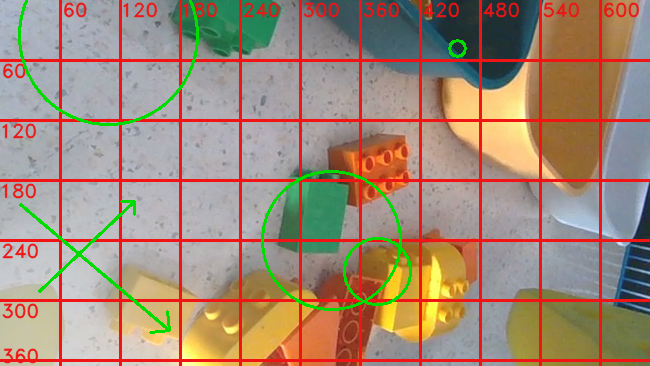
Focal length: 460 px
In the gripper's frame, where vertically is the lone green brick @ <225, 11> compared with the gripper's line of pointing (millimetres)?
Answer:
39 up
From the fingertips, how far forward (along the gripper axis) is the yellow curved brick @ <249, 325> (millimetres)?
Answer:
72
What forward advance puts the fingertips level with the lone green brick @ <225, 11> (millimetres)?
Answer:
111
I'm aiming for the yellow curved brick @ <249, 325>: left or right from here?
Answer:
left
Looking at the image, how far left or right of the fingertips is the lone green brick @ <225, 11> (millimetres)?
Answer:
23 to the left
